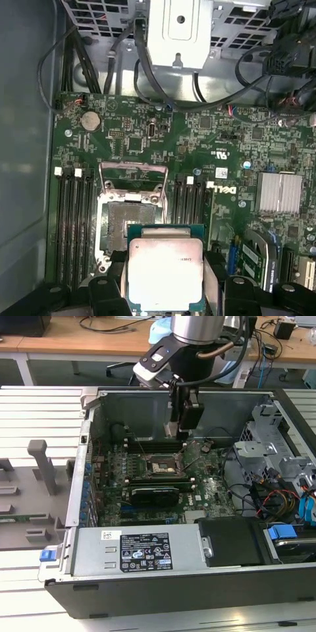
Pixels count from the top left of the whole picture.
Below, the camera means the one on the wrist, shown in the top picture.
**Question:** What's the range from the camera to the cpu near (164,273)? Tell me briefly.
**Answer:** From where the picture was taken, the cpu near (164,273) is about 14.3 centimetres away.

**Question:** camera distance: the spot at (44,257) less than the spot at (34,171)?
**Answer:** no

**Question:** Give me the depth of the raised bracket near (134,177). Tell me briefly.
**Answer:** Looking through the camera, the raised bracket near (134,177) is about 28.5 centimetres away.

